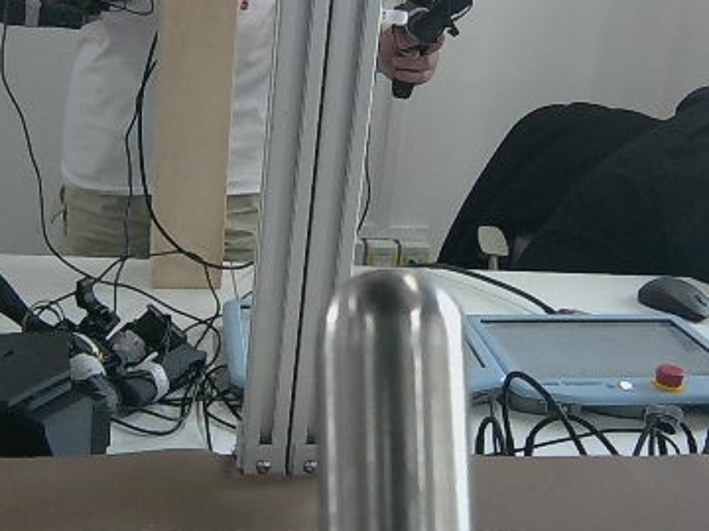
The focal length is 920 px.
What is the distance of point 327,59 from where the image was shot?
1.801 ft

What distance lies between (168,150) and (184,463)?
631mm

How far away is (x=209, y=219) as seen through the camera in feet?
4.009

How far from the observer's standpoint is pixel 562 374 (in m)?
1.043

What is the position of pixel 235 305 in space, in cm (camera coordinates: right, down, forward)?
(-14.6, 5.0, 112.3)

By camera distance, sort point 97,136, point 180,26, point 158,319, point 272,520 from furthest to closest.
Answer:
1. point 97,136
2. point 180,26
3. point 158,319
4. point 272,520

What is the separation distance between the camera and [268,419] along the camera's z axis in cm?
62.7

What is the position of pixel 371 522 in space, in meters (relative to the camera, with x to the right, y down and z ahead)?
(0.002, 0.027, 0.098)

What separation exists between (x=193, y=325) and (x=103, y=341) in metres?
0.179

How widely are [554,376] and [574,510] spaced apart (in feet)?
1.316

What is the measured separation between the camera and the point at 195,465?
0.635 meters

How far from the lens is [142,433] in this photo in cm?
88.5

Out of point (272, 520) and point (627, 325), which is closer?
point (272, 520)

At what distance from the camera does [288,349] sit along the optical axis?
608mm

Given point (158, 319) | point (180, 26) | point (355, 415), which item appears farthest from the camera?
point (180, 26)

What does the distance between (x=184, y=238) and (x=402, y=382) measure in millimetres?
1147

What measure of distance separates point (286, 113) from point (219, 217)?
2.234 feet

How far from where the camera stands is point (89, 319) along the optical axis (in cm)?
95.8

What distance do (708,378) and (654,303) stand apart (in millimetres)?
328

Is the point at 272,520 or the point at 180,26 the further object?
the point at 180,26

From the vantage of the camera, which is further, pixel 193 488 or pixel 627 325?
pixel 627 325

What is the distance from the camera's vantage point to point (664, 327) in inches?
47.72

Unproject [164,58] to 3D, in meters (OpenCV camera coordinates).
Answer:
(-0.240, -0.262, 1.147)
